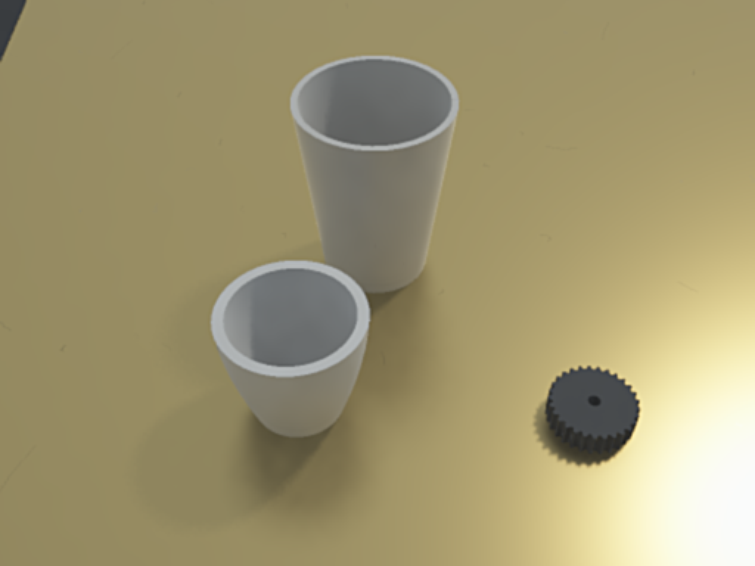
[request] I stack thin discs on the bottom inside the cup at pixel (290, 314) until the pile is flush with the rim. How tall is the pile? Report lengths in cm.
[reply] 5.3 cm
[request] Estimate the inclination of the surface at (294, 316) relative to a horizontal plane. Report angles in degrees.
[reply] 78°
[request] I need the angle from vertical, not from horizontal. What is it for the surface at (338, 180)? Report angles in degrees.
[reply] 7°
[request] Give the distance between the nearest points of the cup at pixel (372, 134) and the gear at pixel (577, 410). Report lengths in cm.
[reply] 9.2 cm
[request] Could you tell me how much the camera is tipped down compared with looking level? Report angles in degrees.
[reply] 45°
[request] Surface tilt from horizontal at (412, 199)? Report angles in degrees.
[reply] 83°
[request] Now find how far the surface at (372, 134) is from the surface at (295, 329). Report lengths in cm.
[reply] 11.1 cm
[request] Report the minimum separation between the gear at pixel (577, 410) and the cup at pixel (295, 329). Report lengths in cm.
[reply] 8.3 cm
